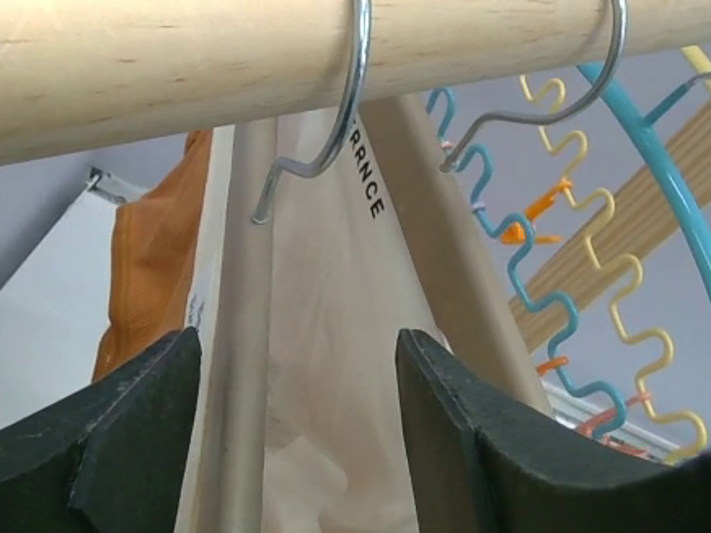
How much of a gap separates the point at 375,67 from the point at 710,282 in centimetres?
20.7

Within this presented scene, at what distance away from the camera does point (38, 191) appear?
2.220 ft

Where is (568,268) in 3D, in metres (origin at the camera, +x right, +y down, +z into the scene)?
(0.168, 0.001, 0.512)

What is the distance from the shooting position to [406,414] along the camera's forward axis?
13.7 cm

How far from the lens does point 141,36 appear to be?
8.5 centimetres

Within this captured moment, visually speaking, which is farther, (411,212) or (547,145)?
(547,145)

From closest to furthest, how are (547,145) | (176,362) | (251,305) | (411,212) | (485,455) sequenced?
(485,455) < (176,362) < (251,305) < (411,212) < (547,145)

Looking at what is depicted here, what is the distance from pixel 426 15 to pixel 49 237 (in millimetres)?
684

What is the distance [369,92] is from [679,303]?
0.68 m

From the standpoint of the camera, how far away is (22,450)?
0.08 meters

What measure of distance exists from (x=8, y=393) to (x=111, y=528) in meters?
0.58

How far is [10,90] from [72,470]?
0.157 feet

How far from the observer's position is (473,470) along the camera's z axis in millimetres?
82

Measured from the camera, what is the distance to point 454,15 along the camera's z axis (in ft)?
0.40

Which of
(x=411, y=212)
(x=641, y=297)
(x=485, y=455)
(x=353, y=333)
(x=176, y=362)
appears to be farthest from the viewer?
(x=641, y=297)

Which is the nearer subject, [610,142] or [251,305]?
[251,305]

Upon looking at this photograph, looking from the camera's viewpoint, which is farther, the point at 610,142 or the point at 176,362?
the point at 610,142

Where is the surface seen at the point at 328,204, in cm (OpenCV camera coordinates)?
(-1.2, -2.7, 27.6)

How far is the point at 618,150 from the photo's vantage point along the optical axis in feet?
1.94

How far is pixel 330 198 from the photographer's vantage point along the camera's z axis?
0.28 metres

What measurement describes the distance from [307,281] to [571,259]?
29.1 centimetres

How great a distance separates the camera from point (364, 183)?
0.25 meters

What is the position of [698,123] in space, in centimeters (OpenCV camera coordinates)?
(21.1, -8.9, 40.2)
